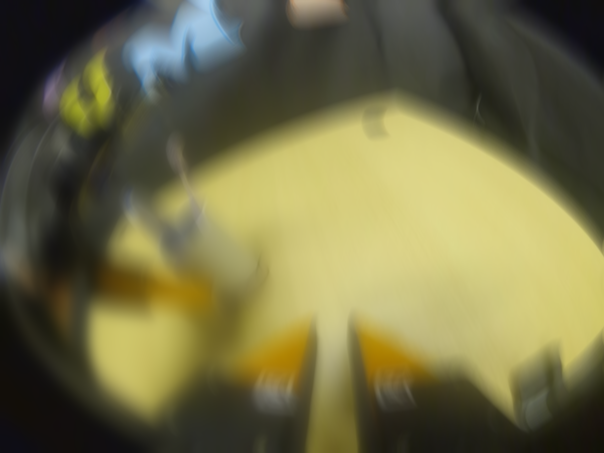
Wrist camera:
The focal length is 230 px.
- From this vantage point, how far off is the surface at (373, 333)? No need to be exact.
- 120 millimeters
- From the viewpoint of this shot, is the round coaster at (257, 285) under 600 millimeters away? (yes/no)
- yes
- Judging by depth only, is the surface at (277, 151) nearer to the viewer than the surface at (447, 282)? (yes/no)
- no
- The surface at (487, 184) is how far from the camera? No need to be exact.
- 229 millimeters
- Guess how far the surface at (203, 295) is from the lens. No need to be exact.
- 186 millimeters
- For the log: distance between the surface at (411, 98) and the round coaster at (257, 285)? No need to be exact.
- 634 millimeters
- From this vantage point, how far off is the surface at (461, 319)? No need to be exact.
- 149 millimeters
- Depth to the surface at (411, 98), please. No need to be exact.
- 465 millimeters
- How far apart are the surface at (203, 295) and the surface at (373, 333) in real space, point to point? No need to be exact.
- 153 millimeters
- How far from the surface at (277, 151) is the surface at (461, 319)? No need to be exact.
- 540 millimeters
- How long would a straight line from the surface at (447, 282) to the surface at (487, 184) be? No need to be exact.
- 186 millimeters
